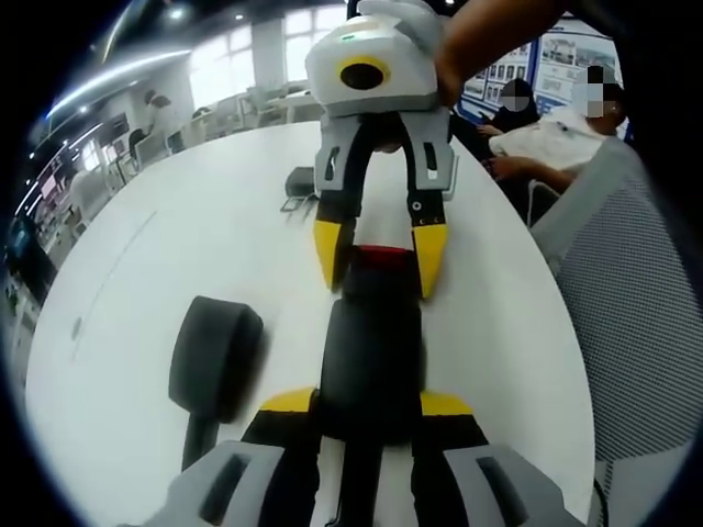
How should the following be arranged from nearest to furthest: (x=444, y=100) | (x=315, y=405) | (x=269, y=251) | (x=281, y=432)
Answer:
(x=281, y=432), (x=315, y=405), (x=444, y=100), (x=269, y=251)

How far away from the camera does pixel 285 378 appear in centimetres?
12.6

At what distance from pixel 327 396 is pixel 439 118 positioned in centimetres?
18.4

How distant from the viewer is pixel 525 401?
11.0cm

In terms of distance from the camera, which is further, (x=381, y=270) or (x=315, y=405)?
(x=381, y=270)

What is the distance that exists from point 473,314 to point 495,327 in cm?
2.0

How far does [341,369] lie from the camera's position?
0.10m

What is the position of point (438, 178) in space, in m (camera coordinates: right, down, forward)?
(0.051, -0.067, 0.135)

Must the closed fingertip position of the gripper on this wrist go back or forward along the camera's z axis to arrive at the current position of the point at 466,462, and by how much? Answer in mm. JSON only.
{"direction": "back", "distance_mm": 68}

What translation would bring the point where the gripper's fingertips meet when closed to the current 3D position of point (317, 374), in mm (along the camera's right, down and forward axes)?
(-29, -3, 13)

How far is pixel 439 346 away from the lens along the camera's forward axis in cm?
14.0

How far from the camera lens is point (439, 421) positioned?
2.98 inches

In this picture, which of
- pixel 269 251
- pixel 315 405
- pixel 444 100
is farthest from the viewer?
pixel 269 251

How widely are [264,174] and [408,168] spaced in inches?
10.22

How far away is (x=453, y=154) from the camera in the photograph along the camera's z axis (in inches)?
5.16

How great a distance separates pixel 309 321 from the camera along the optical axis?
0.499 ft

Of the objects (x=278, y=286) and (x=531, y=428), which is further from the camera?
(x=278, y=286)

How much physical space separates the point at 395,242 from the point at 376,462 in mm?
170

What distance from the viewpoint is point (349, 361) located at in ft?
0.35

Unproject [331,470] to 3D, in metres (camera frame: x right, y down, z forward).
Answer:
(-0.015, 0.097, 0.089)

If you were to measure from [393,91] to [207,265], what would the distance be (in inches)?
8.32

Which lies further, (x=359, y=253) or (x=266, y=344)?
(x=359, y=253)

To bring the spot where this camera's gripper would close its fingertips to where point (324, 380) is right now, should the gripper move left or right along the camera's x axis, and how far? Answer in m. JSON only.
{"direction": "left", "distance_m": 0.021}

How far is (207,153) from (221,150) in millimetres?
72

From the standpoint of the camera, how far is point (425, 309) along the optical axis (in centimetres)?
15.9

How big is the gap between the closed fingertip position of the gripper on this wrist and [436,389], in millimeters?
42

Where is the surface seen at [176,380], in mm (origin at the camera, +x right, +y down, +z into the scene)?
(-108, 58, 94)
